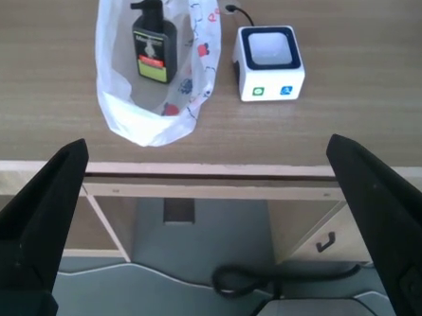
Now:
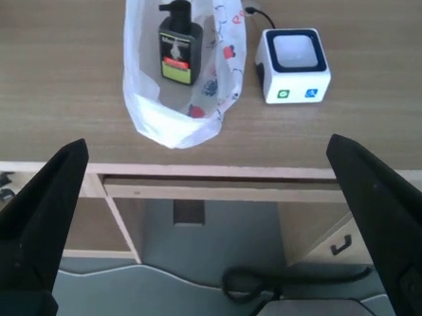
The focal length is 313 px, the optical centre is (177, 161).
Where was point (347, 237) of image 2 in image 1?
[331, 234]
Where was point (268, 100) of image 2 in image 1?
[243, 98]
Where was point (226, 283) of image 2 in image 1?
[216, 281]
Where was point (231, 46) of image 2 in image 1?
[206, 44]
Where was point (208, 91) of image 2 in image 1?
[184, 89]
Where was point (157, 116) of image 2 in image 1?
[127, 114]
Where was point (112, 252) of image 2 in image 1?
[99, 250]
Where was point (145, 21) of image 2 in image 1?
[121, 19]
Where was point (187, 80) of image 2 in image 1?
[163, 79]
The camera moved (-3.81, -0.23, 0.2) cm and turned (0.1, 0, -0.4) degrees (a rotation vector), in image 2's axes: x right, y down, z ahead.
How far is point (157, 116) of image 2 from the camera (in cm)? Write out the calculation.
In image 1: (127, 114)
Lens distortion: small
With the camera's turn undone = (127, 114) rotated by (-0.1, 0, 0.4) degrees = (127, 114)
Parallax in x = 127 - 157 = -30 px
Pixels from centre = 127 - 177 = -50 px
Depth = (focal length × move right - pixels from centre × move ahead) / parallax = (313 × (-3.81) - (-50) × 0.2) / (-30) = (-1192.53 - (-10)) / (-30) = -1182.53 / (-30) = 39.4 cm
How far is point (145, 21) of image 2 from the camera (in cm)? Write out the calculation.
In image 1: (121, 19)
Lens distortion: small
With the camera's turn undone = (121, 19) rotated by (-0.1, 0, 0.4) degrees = (122, 19)
Parallax in x = 122 - 145 = -23 px
Pixels from centre = 122 - 177 = -55 px
Depth = (focal length × move right - pixels from centre × move ahead) / parallax = (313 × (-3.81) - (-55) × 0.2) / (-23) = (-1192.53 - (-11)) / (-23) = -1181.53 / (-23) = 51.4 cm
